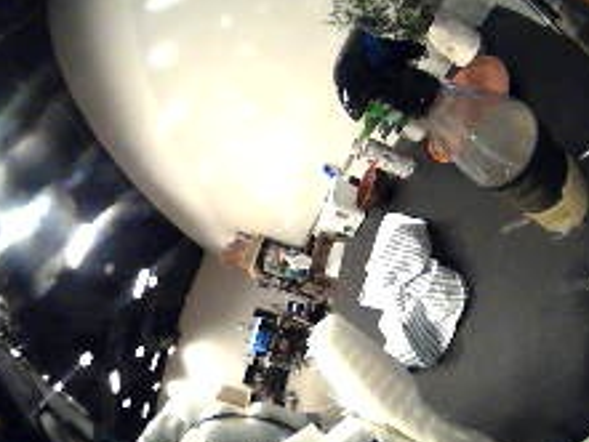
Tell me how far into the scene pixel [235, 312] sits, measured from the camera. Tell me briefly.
5.05 m.

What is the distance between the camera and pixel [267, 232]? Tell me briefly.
The camera is 2.59 m from pixel [267, 232].

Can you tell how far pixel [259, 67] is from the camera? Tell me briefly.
It's roughly 0.78 m from the lens.

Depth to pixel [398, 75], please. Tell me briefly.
Looks like 0.09 m.

